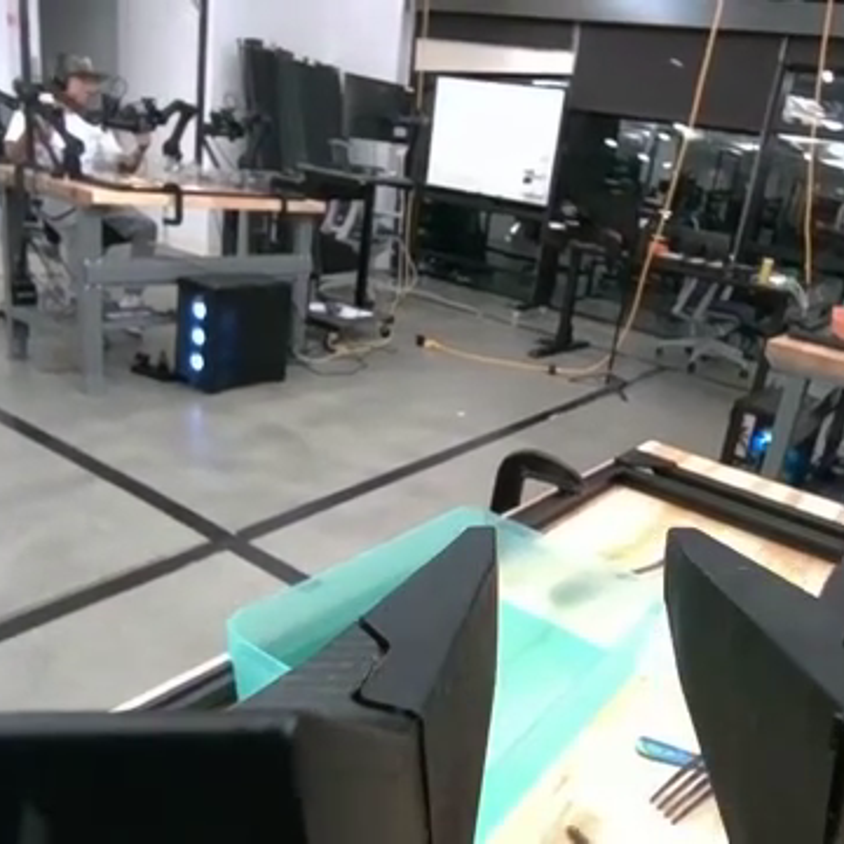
Operator: What translation, sideways and vertical only, points the jaws at the dark fork?
Robot: Right 9.2cm and down 30.5cm
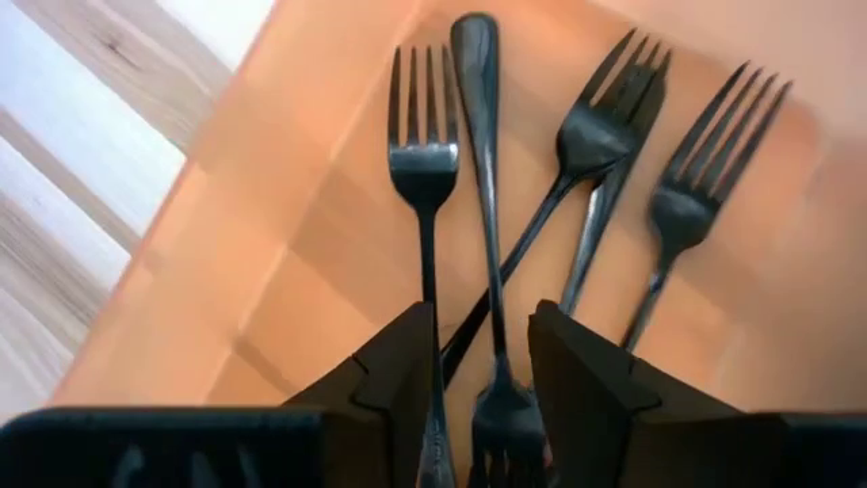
Operator: What translation, sideways and vertical only, points the jaws at the dark fork at (699, 178)?
Robot: Right 9.2cm and up 2.0cm
